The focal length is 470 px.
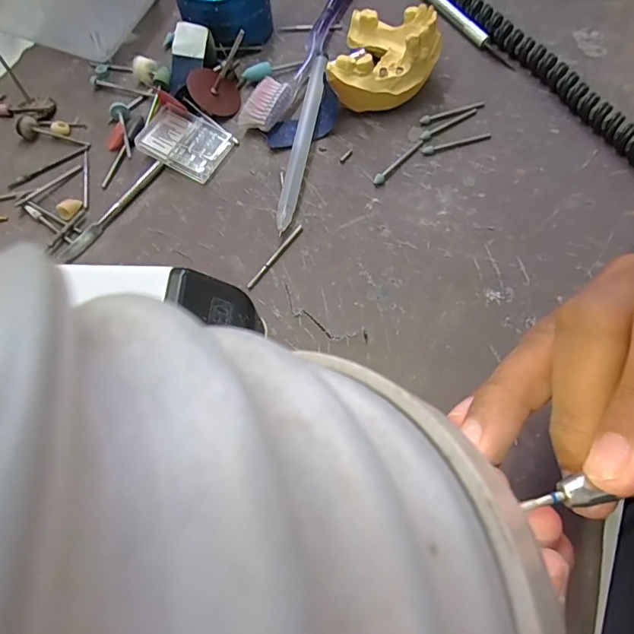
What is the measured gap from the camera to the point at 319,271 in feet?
0.769

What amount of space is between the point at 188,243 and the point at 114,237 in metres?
0.039

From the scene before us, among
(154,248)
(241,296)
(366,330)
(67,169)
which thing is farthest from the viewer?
(67,169)

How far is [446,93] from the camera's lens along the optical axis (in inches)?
11.29

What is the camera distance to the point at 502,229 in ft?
0.792

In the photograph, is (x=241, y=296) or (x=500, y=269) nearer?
(x=241, y=296)

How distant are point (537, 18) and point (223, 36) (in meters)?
0.211

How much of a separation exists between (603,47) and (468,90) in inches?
3.92

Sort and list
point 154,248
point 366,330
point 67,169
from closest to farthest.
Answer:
1. point 366,330
2. point 154,248
3. point 67,169

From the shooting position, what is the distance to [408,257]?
0.236 metres

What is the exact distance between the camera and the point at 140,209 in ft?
0.836

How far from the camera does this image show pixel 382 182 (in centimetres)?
25.6

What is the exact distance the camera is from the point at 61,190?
0.856ft

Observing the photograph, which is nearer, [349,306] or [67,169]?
[349,306]

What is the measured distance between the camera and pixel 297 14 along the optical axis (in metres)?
0.326

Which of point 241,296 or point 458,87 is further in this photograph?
point 458,87

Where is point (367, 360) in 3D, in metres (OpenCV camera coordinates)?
(0.023, 0.020, 0.213)

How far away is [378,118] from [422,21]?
5.8 centimetres

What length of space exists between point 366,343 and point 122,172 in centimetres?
17.1

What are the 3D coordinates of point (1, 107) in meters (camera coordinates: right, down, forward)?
(-0.193, -0.128, 0.287)

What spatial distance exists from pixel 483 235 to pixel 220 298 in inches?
5.75

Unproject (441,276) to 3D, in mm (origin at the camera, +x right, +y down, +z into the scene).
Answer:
(61, -20, 230)

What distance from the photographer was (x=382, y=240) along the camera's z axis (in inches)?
9.52
